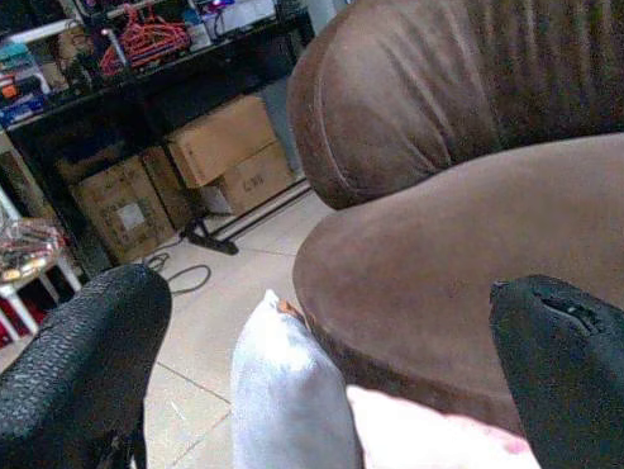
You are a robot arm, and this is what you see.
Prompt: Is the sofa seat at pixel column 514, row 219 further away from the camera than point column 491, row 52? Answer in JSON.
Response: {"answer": false}

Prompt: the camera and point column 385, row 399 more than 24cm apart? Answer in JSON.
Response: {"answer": true}

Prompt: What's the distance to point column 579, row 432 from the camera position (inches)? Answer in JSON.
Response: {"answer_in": 3.0}

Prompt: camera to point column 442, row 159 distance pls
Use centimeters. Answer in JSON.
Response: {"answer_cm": 87.5}

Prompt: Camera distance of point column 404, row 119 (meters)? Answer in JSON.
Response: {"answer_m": 0.841}

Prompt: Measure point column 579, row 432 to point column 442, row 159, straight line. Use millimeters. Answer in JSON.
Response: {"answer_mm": 833}

